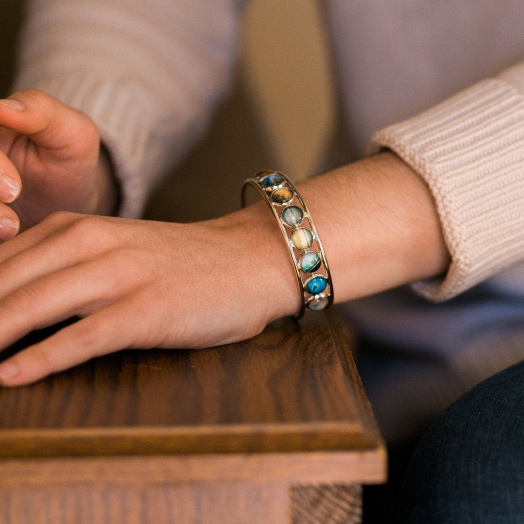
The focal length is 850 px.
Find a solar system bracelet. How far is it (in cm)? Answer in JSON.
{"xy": [297, 238], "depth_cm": 35.4}
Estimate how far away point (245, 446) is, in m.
0.277
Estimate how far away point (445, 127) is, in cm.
39.0
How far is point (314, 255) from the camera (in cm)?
35.4
